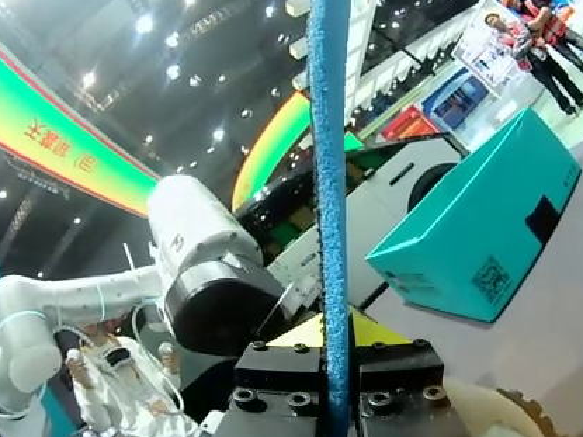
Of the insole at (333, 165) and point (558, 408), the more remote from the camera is point (558, 408).
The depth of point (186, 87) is 19 ft.
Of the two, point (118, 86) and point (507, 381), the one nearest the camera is point (507, 381).
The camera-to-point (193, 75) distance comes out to 18 ft.
